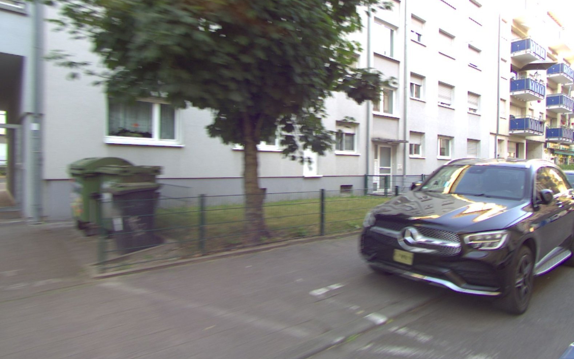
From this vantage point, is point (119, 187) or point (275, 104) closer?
point (119, 187)

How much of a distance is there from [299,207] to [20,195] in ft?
22.6

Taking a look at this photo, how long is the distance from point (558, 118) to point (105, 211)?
4151cm

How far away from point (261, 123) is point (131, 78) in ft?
7.15

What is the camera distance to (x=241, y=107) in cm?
497

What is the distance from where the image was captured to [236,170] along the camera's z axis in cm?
1112

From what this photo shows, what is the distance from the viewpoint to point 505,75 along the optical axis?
2505 cm

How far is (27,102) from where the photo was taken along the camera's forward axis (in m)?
7.94

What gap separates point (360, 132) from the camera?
49.7 feet

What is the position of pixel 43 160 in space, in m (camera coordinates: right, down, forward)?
(-5.46, -0.42, 8.17)

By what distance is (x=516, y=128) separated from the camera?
25.9 meters

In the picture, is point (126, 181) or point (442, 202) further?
point (126, 181)

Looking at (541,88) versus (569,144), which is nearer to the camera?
(541,88)

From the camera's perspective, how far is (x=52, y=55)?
490 cm

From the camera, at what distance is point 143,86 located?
5.34 meters

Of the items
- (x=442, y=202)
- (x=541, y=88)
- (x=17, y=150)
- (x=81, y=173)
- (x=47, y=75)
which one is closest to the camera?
(x=442, y=202)

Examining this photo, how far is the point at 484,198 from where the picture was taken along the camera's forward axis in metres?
4.33

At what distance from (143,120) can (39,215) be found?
3.30 m

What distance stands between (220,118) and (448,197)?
11.8 feet

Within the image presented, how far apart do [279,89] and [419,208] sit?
2741 millimetres

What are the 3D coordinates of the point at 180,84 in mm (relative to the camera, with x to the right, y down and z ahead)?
(-1263, -1080, 4260)

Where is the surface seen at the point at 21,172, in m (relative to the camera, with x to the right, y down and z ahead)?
(-6.37, -0.16, 8.75)

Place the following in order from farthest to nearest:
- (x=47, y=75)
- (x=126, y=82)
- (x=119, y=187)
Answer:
1. (x=47, y=75)
2. (x=126, y=82)
3. (x=119, y=187)
